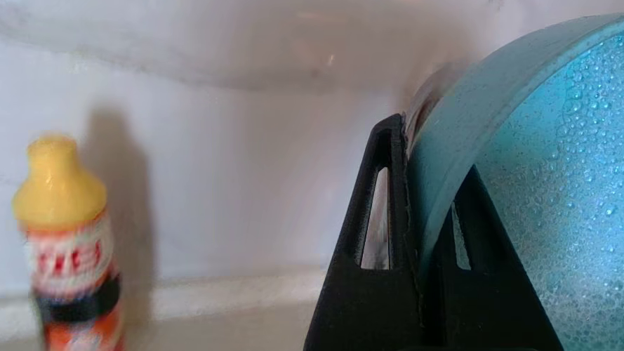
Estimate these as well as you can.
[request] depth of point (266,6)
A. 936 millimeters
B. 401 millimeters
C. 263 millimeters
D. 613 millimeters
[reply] B
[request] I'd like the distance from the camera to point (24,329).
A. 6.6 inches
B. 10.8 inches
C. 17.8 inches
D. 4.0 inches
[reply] C
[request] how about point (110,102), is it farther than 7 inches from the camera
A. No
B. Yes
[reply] B
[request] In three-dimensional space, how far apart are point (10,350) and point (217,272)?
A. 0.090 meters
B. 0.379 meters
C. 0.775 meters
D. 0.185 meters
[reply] D
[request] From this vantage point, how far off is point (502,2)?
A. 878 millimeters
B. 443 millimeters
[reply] B
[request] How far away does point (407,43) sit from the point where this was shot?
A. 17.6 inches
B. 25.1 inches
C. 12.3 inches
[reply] A
